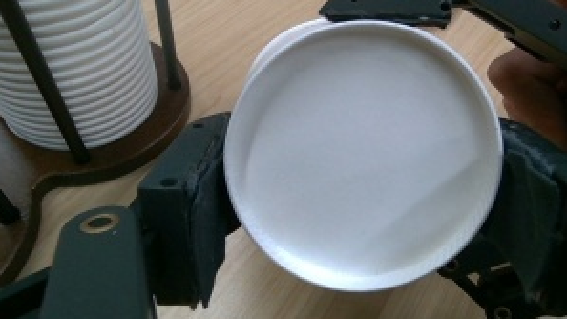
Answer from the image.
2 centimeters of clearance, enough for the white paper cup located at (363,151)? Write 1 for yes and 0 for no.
0
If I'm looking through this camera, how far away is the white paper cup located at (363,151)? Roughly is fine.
9 centimeters
